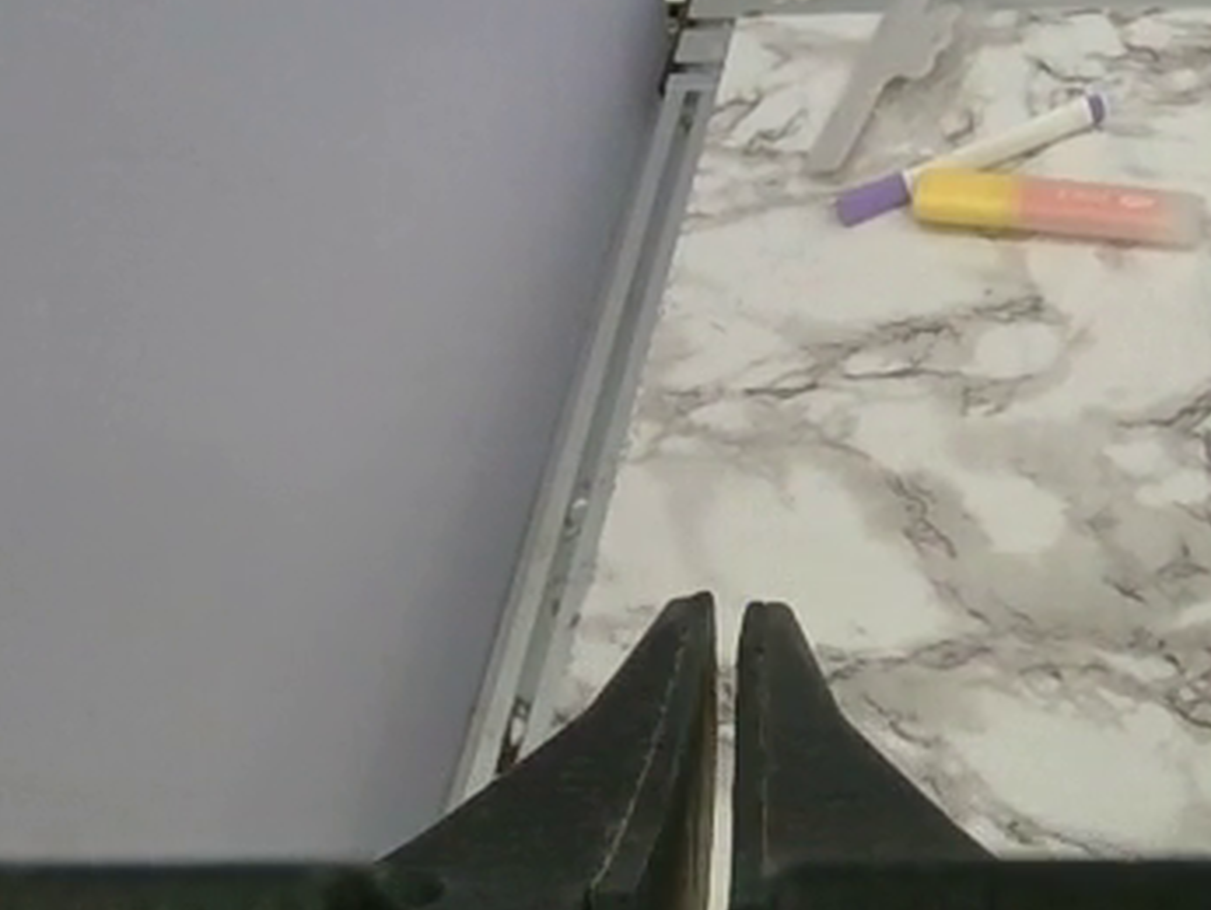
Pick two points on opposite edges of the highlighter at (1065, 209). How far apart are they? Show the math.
Physical span ~ 11.8 cm
Edges: (914, 196), (1203, 221)
Span in pixels = sqrt((1203 - 914)**2 + (221 - 196)**2) = 290 px
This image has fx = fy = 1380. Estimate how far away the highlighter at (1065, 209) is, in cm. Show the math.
Distance from the camera = focal length * physical span / span in pixels = 1380 * 11.8 / 290 = 56.2 cm
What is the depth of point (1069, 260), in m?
0.565
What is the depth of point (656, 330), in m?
0.605
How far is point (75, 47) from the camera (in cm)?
35.1
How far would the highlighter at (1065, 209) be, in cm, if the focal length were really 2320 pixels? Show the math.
Distance from the camera = focal length * physical span / span in pixels = 2320 * 11.8 / 290 = 94.4 cm
